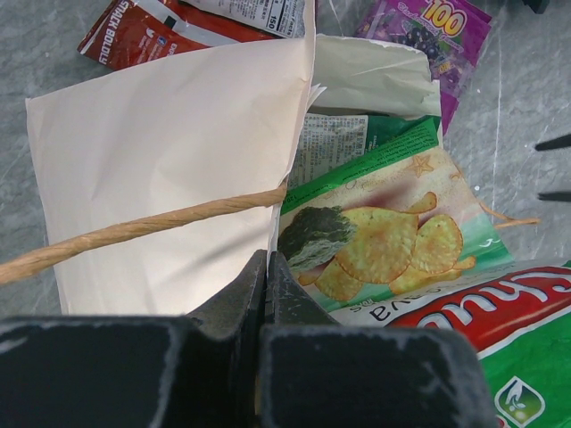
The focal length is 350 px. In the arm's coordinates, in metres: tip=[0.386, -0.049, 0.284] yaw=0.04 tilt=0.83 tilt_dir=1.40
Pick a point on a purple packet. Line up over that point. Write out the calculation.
Purple packet: at (444, 28)
Where the gripper would land: (240, 218)
Gap right in the image: about 0.230 m
Gap up in the image: about 0.215 m
Image right, in the arm's axes = (cos(yaw), sin(yaw)) = (cos(0.04), sin(0.04)) = (0.999, 0.040)
Image up, in the arm's axes = (-sin(yaw), cos(yaw)) = (-0.040, 0.999)
Move = gap right * image right + gap up * image up = 0.230 * (0.999, 0.040) + 0.215 * (-0.040, 0.999) = (0.221, 0.224) m
Target = tip + move = (0.386, -0.049) + (0.221, 0.224) = (0.607, 0.175) m
Distance to move = sqrt(0.221^2 + 0.224^2) = 0.315 m
Lined up already (within 0.02 m)? 0.315 >= 0.02, so no
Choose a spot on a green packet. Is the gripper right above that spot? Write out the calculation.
Green packet: at (393, 223)
Where the gripper would land: (240, 218)
Gap right in the image: about 0.108 m
Gap up in the image: about 0.005 m
Image right, in the arm's axes = (cos(yaw), sin(yaw)) = (cos(0.04), sin(0.04)) = (0.999, 0.040)
Image up, in the arm's axes = (-sin(yaw), cos(yaw)) = (-0.040, 0.999)
Move = gap right * image right + gap up * image up = 0.108 * (0.999, 0.040) + 0.005 * (-0.040, 0.999) = (0.108, 0.009) m
Target = tip + move = (0.386, -0.049) + (0.108, 0.009) = (0.494, -0.040) m
Distance to move = sqrt(0.108^2 + 0.009^2) = 0.108 m
Lined up (within 0.02 m)? 0.108 >= 0.02, so no
